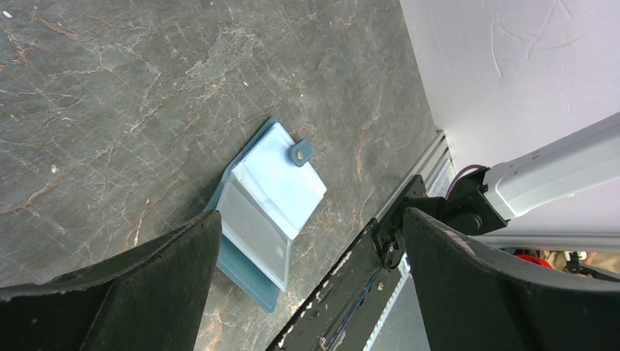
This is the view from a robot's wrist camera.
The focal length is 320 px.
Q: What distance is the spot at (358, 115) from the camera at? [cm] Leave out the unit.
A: 45.3
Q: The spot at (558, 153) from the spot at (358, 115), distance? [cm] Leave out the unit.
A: 24.1
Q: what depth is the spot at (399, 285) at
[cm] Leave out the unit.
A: 48.5
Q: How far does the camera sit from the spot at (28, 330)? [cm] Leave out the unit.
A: 5.1
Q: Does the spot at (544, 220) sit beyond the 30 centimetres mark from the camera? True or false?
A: true
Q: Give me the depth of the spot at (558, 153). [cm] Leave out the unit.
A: 34.7
